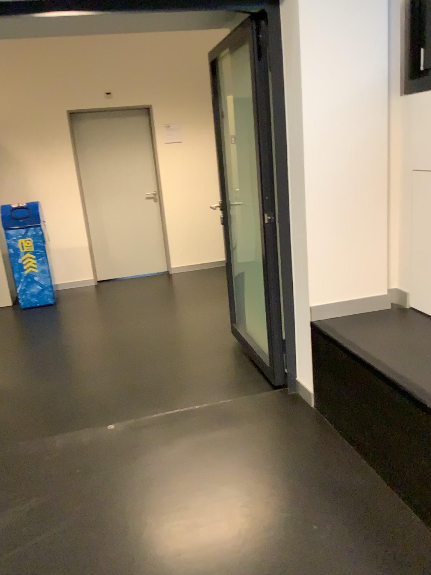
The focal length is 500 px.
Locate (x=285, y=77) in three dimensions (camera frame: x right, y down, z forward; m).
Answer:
(0.33, -0.98, 2.34)

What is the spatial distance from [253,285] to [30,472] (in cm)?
180

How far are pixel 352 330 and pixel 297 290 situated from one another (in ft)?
1.24

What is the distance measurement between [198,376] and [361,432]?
1.32 meters

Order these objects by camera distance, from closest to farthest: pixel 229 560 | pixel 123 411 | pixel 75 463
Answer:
pixel 229 560 < pixel 75 463 < pixel 123 411

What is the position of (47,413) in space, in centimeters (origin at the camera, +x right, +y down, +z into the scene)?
(-98, 74, 293)

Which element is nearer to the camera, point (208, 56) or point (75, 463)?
point (75, 463)

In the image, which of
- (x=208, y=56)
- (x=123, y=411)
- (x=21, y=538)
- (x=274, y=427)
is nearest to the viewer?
(x=21, y=538)

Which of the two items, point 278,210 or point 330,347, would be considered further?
point 278,210

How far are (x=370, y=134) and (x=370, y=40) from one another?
1.37 feet

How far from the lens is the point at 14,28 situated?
99.5 inches

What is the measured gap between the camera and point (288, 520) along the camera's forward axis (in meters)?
1.91

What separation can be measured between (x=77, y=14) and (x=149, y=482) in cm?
201

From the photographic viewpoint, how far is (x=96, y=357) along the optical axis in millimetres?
3781

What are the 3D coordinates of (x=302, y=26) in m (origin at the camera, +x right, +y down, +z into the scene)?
(0.38, -1.15, 2.20)

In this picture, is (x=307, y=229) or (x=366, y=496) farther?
(x=307, y=229)

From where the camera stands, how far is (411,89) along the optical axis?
2.42 m

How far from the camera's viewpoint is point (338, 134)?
2.36 m

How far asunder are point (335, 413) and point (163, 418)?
36.3 inches

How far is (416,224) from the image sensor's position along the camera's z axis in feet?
8.27

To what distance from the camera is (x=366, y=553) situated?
1.73 m

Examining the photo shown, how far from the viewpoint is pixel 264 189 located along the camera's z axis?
2.70m

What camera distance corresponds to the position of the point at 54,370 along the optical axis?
141 inches
